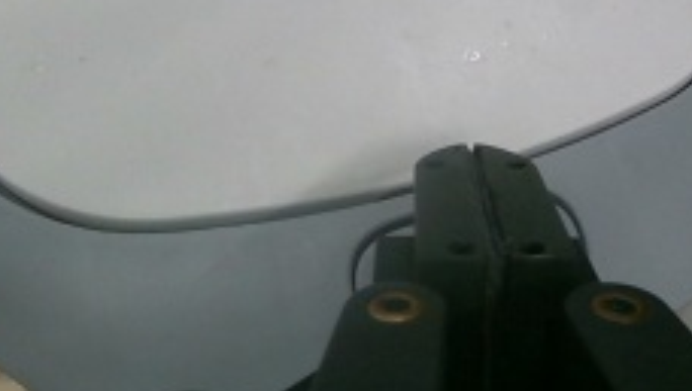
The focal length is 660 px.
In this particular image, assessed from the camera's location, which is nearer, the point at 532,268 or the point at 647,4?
the point at 532,268

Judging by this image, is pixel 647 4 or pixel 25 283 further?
pixel 647 4

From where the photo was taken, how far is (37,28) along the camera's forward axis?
0.13 metres

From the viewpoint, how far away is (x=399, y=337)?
0.07 m

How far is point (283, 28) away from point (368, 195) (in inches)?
1.86

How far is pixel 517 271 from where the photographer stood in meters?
0.07

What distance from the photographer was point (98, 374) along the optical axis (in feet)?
0.33

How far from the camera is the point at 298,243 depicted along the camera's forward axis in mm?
114

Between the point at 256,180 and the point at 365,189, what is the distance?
2.5cm

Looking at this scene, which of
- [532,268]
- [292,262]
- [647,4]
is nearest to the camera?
[532,268]

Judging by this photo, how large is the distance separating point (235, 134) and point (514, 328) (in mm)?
66

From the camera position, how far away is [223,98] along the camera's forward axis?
0.12 m

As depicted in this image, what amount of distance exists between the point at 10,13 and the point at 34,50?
10 mm

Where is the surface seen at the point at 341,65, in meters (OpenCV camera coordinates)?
(-0.001, -0.026, 0.129)

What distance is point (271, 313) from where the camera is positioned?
0.11m

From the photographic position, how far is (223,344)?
10.4 centimetres

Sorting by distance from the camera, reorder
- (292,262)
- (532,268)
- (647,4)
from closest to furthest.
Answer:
(532,268) < (292,262) < (647,4)

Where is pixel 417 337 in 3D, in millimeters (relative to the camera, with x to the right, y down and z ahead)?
(7, 14, 67)

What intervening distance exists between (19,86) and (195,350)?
2.38 inches

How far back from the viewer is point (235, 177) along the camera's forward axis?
0.391 ft

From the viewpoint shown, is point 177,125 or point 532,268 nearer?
point 532,268

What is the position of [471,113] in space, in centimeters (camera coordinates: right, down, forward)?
(2.4, -1.5, 12.1)
